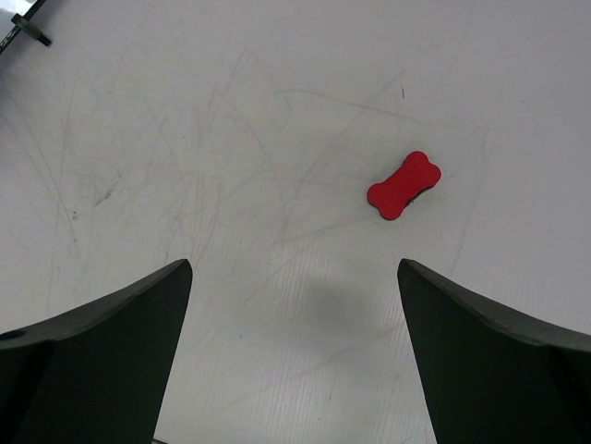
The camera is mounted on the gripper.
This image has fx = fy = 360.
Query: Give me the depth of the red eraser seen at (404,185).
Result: approximately 35.3 centimeters
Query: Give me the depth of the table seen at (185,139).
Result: approximately 41.7 centimeters
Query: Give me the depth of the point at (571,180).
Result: approximately 34.7 centimeters
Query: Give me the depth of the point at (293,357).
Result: approximately 36.1 centimeters
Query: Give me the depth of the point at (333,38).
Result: approximately 40.9 centimeters
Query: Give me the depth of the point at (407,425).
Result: approximately 33.5 centimeters
